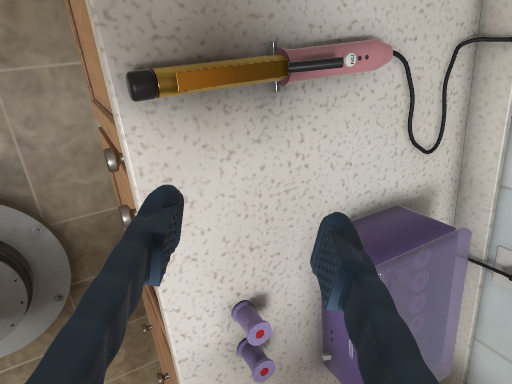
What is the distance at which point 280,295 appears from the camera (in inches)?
18.96

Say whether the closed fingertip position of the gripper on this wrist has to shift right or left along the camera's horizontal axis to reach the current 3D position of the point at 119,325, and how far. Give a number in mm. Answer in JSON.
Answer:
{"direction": "left", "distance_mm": 36}

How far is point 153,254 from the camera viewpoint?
137 millimetres

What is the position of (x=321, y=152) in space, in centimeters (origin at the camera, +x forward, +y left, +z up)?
(44.2, -8.1, 4.9)

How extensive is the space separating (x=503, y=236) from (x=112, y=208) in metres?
1.08

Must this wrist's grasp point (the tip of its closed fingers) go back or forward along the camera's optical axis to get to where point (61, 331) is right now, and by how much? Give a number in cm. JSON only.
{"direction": "back", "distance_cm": 8.9}

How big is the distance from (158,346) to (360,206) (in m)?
0.82

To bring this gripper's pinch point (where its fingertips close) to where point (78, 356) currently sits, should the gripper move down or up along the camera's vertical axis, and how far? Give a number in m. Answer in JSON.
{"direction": "down", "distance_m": 0.019}

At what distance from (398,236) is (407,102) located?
0.603 ft

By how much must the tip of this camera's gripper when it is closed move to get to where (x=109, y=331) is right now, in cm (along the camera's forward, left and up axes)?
(-8.0, 3.6, -1.9)

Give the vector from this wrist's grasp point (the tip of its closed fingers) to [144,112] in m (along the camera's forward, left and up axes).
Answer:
(0.156, 0.101, 0.093)

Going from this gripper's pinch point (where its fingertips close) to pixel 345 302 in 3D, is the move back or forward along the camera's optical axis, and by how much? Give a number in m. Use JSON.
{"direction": "back", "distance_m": 0.033}

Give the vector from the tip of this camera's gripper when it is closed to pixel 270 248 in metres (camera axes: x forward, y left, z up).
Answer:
(0.274, -0.021, -0.052)

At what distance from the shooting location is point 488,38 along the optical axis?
0.48 meters

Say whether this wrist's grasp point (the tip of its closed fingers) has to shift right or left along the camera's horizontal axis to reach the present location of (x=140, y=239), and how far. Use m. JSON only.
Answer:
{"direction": "left", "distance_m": 0.040}

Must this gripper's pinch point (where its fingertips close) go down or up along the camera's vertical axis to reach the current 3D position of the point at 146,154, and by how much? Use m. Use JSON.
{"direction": "up", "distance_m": 0.055}

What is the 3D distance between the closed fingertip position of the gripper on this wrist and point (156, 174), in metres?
0.21

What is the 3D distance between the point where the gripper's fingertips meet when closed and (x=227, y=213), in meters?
0.23

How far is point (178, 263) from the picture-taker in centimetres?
39.5

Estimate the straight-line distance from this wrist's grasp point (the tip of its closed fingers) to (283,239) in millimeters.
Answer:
285
